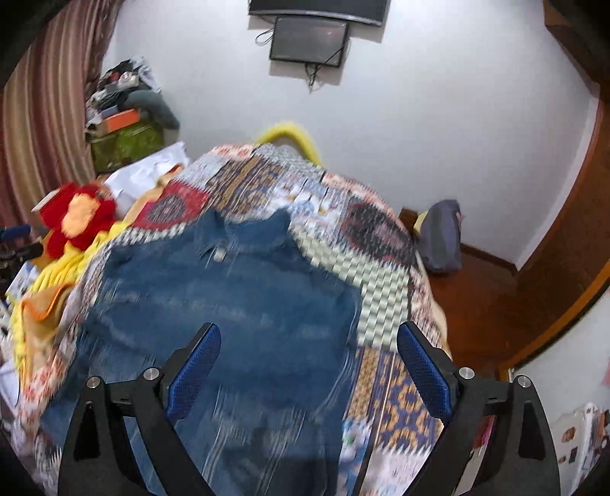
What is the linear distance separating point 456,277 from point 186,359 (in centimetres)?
166.3

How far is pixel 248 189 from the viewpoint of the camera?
1.966ft

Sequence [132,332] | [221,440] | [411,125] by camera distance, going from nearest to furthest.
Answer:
[221,440]
[132,332]
[411,125]

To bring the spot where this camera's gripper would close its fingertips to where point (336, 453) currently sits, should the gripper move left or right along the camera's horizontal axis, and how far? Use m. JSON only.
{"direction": "right", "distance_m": 0.035}

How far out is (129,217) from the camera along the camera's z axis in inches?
19.92

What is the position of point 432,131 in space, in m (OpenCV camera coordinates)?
(0.742, -0.751, 1.101)

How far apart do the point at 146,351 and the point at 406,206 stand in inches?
63.11

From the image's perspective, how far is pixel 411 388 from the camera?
0.29 m

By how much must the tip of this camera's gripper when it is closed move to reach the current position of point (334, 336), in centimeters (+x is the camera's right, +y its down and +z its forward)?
(3.8, 7.9, 20.1)

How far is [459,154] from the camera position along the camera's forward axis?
1.14m

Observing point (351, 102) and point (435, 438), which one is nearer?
point (435, 438)

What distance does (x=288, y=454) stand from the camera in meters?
0.21

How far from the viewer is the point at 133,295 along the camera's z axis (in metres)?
0.31

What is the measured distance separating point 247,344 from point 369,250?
0.34m

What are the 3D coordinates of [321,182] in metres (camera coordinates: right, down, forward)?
(0.042, -0.234, 0.706)

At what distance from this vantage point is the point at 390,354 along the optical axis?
0.34 m

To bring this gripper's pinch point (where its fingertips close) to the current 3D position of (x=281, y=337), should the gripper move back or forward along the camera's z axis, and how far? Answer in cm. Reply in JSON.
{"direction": "forward", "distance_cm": 17.7}

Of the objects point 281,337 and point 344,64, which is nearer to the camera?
point 281,337

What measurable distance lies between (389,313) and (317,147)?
124.2 cm

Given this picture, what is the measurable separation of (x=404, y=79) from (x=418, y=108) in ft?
0.62

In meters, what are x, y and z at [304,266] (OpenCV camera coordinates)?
(-0.007, 0.015, 0.403)

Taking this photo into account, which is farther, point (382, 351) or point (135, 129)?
point (135, 129)

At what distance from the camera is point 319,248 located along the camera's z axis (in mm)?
471

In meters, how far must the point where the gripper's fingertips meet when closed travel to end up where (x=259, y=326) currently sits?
0.20

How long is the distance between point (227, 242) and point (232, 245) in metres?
0.01

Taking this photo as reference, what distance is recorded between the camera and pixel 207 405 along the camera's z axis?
23.5 cm

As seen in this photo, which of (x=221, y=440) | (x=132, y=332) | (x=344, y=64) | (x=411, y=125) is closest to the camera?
(x=221, y=440)
